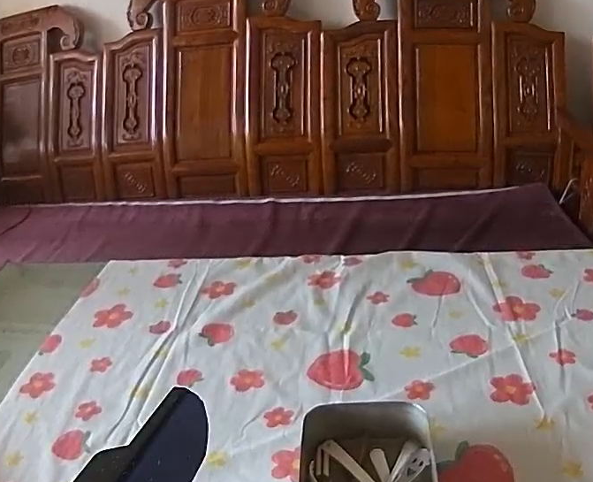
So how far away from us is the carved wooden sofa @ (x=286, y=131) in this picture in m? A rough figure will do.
About 1.5 metres
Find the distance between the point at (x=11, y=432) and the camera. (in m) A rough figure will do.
About 0.6 metres
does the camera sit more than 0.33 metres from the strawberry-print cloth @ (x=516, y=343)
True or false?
True
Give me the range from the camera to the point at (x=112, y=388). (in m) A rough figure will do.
About 0.7 metres
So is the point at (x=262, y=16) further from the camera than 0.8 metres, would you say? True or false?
True
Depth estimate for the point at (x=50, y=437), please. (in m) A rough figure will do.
About 0.6 metres
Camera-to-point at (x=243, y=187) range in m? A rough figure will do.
About 1.6 metres
